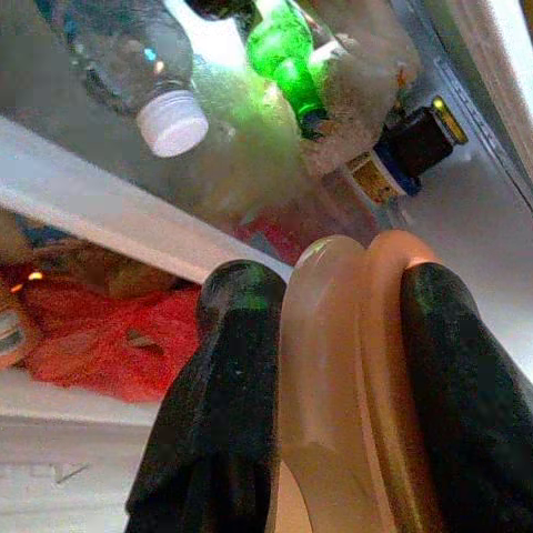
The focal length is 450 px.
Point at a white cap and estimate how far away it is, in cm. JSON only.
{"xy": [172, 121], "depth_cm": 19.8}
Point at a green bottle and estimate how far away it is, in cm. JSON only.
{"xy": [290, 61], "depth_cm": 42.2}
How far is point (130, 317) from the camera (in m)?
0.346
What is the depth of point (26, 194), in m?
0.155
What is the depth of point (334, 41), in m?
0.432
